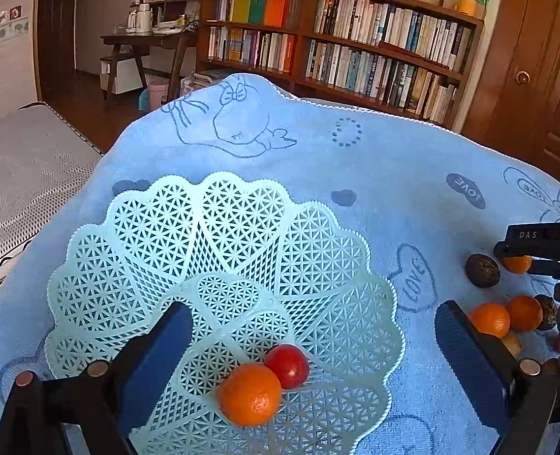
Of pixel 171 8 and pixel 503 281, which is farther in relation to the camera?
pixel 171 8

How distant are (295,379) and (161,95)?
99.60 inches

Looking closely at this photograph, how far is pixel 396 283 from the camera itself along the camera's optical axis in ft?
0.836

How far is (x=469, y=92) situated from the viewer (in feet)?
3.765

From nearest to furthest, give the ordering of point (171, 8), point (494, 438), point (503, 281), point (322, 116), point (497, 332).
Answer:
point (494, 438)
point (497, 332)
point (503, 281)
point (322, 116)
point (171, 8)

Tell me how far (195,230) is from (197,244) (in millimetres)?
11

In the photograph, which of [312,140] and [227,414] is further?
[312,140]

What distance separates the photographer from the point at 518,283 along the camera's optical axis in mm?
265

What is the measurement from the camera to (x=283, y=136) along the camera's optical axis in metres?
0.440

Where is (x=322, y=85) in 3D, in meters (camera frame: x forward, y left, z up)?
(1.411, -0.204, 0.723)

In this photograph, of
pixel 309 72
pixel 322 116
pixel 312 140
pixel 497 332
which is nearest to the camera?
pixel 497 332

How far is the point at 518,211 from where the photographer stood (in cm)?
37.1

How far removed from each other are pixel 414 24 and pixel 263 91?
107.4cm

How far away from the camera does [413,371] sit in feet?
0.634

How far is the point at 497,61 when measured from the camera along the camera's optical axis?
3.203 ft

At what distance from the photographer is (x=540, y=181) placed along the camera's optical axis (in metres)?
0.443

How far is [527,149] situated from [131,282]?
1.615 m

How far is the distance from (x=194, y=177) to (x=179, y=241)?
8.6 centimetres

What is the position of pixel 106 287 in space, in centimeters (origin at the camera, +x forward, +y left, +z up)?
(18.5, 12.2, -4.2)

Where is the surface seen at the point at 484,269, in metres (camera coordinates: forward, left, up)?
(0.255, -0.206, -0.044)

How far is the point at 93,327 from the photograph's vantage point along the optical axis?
16.0 cm

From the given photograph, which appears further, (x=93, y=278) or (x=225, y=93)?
(x=225, y=93)

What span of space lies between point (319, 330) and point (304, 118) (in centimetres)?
36.4
